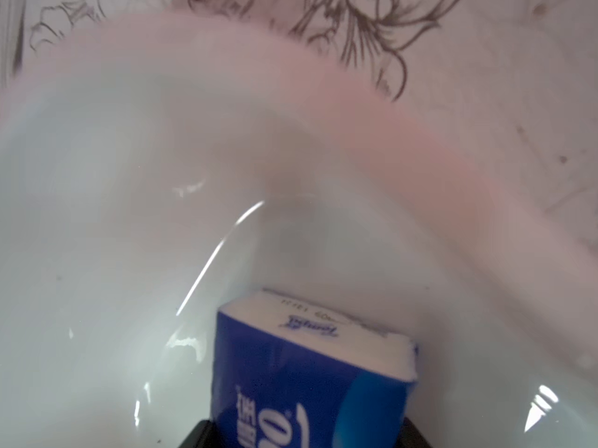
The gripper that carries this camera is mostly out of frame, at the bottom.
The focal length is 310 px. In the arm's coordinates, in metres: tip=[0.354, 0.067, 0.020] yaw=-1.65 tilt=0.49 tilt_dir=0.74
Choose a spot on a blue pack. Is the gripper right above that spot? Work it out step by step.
Blue pack: pixel (298, 372)
Where the gripper would land: (303, 437)
Offset right in the image ≈ 0.004 m
Offset up in the image ≈ 0.028 m
Image right, in the arm's axes = (cos(yaw), sin(yaw)) = (cos(-1.65), sin(-1.65)) = (-0.079, -0.997)
Image up, in the arm's axes = (-sin(yaw), cos(yaw)) = (0.997, -0.079)
Move = offset right × image right + offset up × image up = 0.004 × (-0.079, -0.997) + 0.028 × (0.997, -0.079) = (0.028, -0.006) m
New position = tip + move = (0.354, 0.067) + (0.028, -0.006) = (0.382, 0.061) m
Length of the move = √(0.028² + (-0.006)²) = 0.029 m
Lined up (within 0.02 m)? 0.029 ≥ 0.02, so no
